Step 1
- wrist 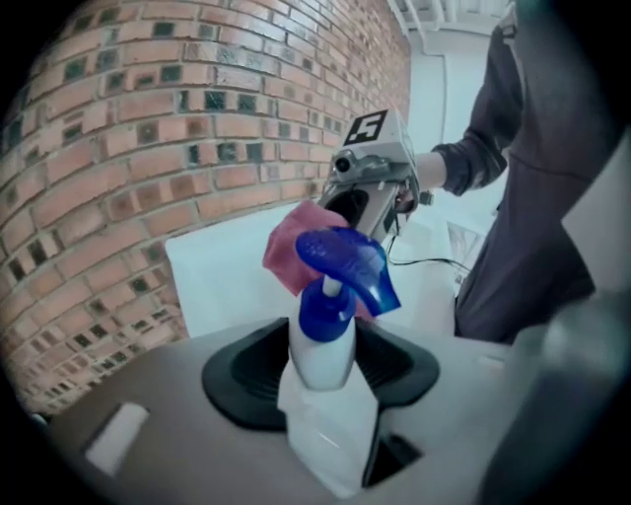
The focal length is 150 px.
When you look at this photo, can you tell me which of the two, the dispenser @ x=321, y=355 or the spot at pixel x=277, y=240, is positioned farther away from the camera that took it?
spot at pixel x=277, y=240
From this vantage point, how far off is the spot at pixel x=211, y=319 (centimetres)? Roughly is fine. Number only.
17
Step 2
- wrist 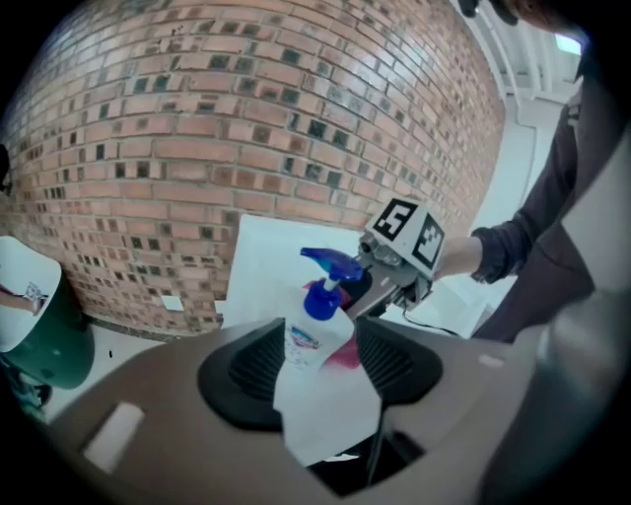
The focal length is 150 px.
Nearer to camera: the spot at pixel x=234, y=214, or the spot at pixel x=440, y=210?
spot at pixel x=234, y=214
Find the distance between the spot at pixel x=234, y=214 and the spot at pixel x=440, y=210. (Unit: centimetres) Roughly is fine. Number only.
109
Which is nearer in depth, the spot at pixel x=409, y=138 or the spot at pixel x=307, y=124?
spot at pixel x=307, y=124
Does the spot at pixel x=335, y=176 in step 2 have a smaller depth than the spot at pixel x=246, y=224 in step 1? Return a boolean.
false
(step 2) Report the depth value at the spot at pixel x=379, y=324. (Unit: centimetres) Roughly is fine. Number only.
7
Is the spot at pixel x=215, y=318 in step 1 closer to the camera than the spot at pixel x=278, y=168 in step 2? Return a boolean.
true
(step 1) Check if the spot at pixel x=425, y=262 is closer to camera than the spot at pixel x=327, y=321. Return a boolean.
false
